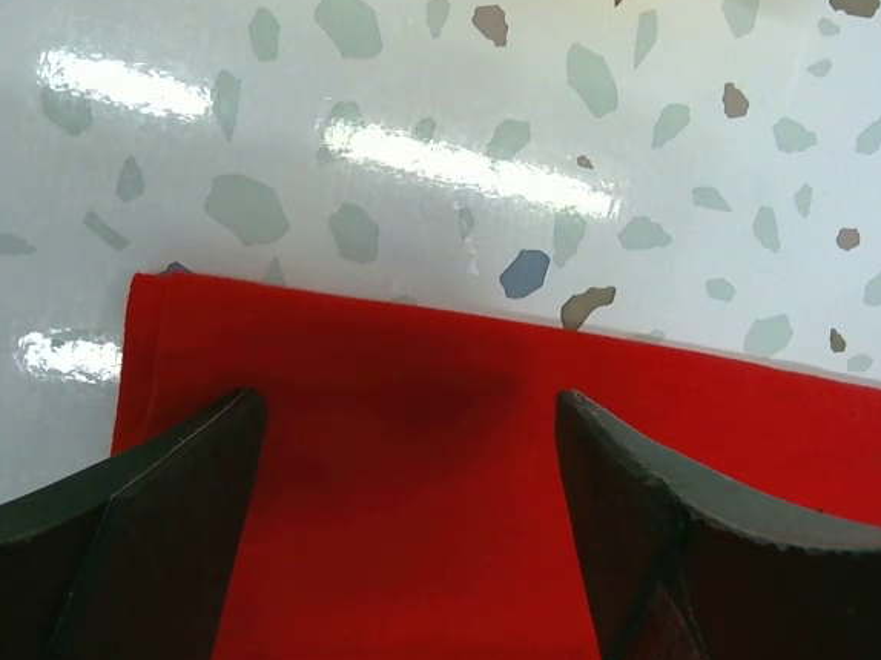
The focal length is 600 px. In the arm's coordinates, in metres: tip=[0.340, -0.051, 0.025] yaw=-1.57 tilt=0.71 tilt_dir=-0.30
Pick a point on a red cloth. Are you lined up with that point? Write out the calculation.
Red cloth: pixel (407, 539)
Going straight down, the gripper lands at: (396, 385)
Offset right in the picture: about 0.003 m
Offset up in the picture: about -0.046 m
Picture right, in the arm's axes = (cos(yaw), sin(yaw)) = (cos(-1.57), sin(-1.57)) = (0.001, -1.000)
Picture up, in the arm's axes = (-sin(yaw), cos(yaw)) = (1.000, 0.001)
Move = offset right * picture right + offset up * picture up = 0.003 * (0.001, -1.000) + (-0.046) * (1.000, 0.001) = (-0.046, -0.003) m
New position = tip + move = (0.340, -0.051) + (-0.046, -0.003) = (0.294, -0.054) m
Length of the move = sqrt((-0.046)^2 + (-0.003)^2) = 0.046 m
Lined up (within 0.02 m)? 0.046 >= 0.02, so no
